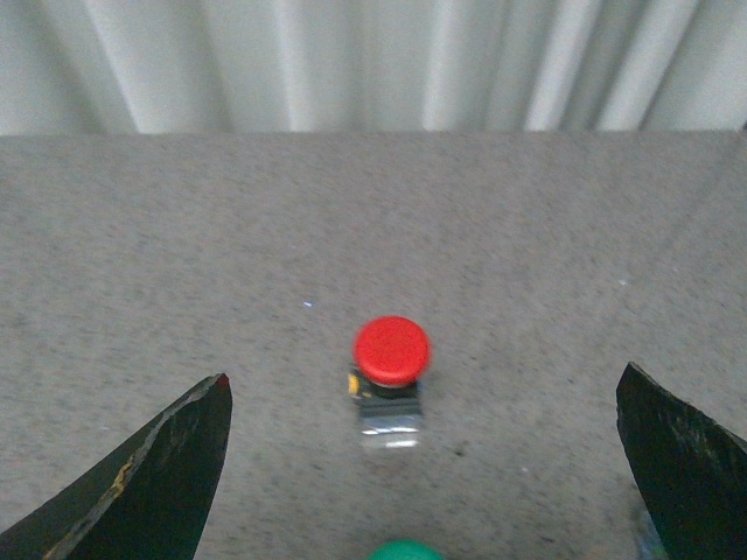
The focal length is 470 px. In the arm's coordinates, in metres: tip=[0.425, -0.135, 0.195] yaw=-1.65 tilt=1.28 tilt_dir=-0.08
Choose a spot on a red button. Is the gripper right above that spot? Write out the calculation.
Red button: at (390, 380)
Spot straight below the gripper: below the picture
Offset right in the picture ≈ 0.002 m
Offset up in the picture ≈ 0.061 m
Picture right, in the arm's axes = (cos(yaw), sin(yaw)) = (cos(-1.65), sin(-1.65)) = (-0.079, -0.997)
Picture up, in the arm's axes = (-sin(yaw), cos(yaw)) = (0.997, -0.079)
Move = offset right × picture right + offset up × picture up = 0.002 × (-0.079, -0.997) + 0.061 × (0.997, -0.079) = (0.061, -0.007) m
Target = tip + move = (0.425, -0.135) + (0.061, -0.007) = (0.486, -0.142) m
Length of the move = √(0.061² + (-0.007)²) = 0.061 m
Lined up (within 0.02 m)? 0.061 ≥ 0.02, so no
